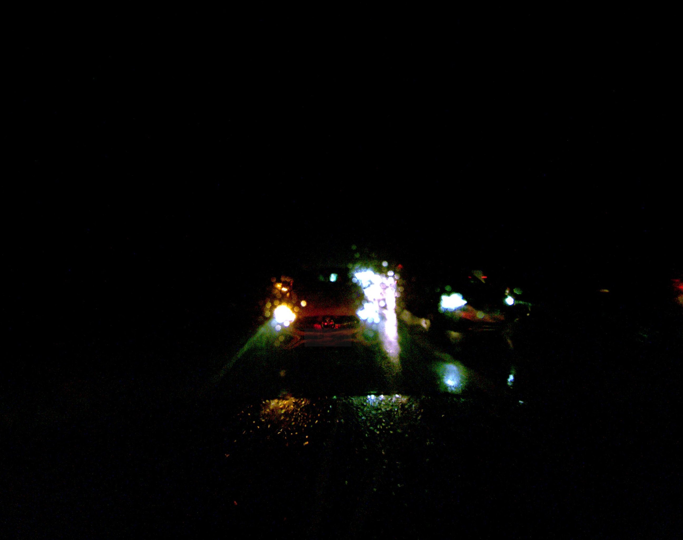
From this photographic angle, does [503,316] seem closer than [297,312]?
No

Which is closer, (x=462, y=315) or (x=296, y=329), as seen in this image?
(x=296, y=329)

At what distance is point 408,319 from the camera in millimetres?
7351

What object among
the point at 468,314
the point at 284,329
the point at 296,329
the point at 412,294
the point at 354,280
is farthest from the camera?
the point at 412,294

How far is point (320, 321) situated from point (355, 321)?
577 millimetres

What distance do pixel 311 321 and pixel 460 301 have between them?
317 cm

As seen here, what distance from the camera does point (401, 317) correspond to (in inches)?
294

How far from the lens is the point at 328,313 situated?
157 inches

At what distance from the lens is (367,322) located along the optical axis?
166 inches

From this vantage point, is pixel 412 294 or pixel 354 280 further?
pixel 412 294

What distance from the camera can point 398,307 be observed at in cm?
802

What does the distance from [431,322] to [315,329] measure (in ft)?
10.0

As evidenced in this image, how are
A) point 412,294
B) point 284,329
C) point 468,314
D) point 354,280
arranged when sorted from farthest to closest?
1. point 412,294
2. point 354,280
3. point 468,314
4. point 284,329

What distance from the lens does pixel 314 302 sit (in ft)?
14.9

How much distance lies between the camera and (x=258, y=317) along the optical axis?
7530 mm

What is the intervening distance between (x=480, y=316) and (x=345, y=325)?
284 cm

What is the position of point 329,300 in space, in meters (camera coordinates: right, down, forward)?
(-0.26, 0.54, 4.69)

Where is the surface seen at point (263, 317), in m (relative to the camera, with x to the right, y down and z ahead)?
(-2.48, 1.39, 7.48)

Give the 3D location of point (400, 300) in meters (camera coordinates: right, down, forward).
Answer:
(1.82, 0.87, 7.51)

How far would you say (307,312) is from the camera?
4.01m

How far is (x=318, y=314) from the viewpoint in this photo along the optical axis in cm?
391

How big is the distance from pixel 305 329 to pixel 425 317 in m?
3.30

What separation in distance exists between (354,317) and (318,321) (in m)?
0.59
